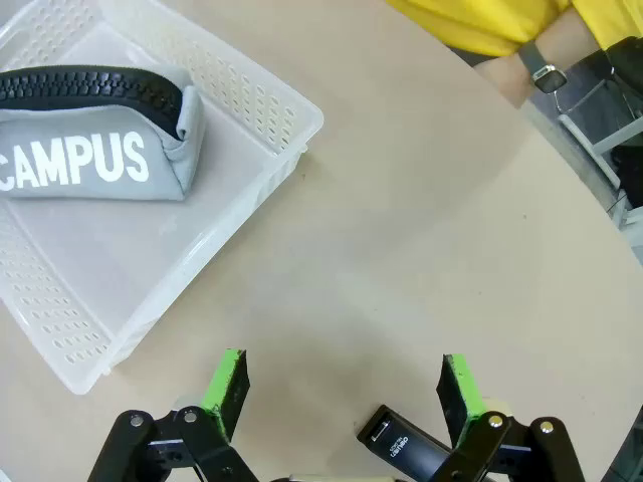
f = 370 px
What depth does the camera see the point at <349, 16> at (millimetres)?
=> Looks like 288 millimetres.
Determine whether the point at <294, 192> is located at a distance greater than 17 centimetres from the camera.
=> Yep
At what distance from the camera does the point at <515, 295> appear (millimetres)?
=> It's about 241 millimetres away.
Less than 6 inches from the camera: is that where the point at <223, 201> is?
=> Nope
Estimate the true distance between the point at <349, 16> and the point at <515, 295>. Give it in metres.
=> I'd say 0.279 metres.
